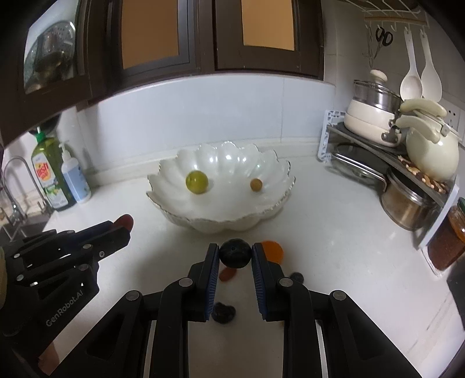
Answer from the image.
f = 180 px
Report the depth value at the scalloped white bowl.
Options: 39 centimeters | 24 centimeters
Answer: 24 centimeters
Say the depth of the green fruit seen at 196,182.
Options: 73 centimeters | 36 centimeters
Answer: 36 centimeters
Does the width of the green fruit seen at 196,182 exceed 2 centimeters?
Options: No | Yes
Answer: Yes
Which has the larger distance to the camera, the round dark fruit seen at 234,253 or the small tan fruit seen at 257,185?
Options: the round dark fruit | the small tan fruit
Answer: the small tan fruit
